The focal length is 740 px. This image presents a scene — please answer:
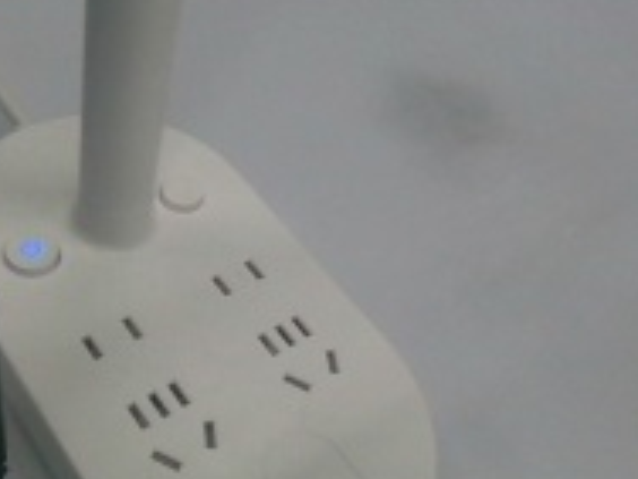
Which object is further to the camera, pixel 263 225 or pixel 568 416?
pixel 568 416

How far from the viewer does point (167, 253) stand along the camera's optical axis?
0.225m

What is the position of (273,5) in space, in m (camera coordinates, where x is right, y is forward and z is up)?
(-0.024, 0.380, 0.119)

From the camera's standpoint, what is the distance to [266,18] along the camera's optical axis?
372 millimetres

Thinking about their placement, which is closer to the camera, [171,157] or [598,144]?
[171,157]

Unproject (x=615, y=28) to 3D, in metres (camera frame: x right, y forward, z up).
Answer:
(0.175, 0.456, 0.124)

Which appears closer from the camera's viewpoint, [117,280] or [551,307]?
[117,280]

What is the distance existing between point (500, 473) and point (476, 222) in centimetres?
11.2

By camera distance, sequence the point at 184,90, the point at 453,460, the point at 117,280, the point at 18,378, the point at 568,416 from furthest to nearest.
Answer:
the point at 184,90 → the point at 568,416 → the point at 453,460 → the point at 117,280 → the point at 18,378

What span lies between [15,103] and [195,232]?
0.094 m

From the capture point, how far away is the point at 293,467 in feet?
0.627

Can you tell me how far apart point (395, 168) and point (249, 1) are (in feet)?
0.406

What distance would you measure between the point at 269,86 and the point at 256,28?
4.2 cm

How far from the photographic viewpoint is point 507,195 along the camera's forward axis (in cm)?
33.4

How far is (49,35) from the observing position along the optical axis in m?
0.322

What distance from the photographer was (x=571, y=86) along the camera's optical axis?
0.404 meters

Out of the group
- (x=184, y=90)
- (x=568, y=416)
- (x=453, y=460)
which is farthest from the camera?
(x=184, y=90)

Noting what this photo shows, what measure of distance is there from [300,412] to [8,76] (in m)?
0.194

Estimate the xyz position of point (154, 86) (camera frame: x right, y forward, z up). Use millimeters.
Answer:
(-41, 181, 38)

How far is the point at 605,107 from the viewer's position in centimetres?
40.0

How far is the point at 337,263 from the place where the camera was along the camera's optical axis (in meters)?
0.282

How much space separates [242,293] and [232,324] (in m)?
0.012

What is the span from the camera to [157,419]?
0.189 m
